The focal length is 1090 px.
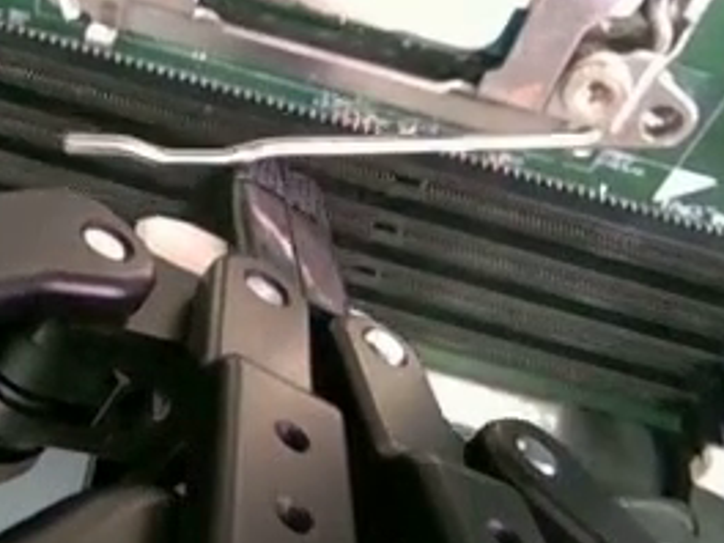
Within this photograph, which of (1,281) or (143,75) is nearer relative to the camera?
(1,281)

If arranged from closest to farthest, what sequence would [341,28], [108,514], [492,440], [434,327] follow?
[108,514] < [492,440] < [341,28] < [434,327]

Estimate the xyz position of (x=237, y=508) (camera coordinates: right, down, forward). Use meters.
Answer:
(-0.009, 0.018, 0.081)

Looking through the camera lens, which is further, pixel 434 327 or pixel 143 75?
pixel 434 327

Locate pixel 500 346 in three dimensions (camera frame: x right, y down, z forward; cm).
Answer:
(2.3, 1.3, 19.4)

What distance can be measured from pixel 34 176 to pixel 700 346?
11.2 cm

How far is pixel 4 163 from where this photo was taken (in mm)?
169

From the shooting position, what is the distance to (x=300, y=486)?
89 millimetres

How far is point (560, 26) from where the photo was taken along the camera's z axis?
14.5 cm

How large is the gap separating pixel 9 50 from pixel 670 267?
0.348 ft

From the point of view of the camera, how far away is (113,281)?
0.348 feet

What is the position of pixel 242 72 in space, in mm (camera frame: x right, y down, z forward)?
(-18, -29, 161)

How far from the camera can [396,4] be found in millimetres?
143

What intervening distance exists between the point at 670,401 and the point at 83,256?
12.3 centimetres

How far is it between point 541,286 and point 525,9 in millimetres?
54

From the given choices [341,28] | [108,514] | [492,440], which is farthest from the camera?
[341,28]

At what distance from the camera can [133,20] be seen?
15.2 cm

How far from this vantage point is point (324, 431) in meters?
0.100

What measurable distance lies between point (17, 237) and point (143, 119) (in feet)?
0.211

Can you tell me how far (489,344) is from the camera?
194mm

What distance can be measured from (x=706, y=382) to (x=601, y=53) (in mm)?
67

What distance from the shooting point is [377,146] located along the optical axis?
0.164 meters

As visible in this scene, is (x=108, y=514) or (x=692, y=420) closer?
(x=108, y=514)
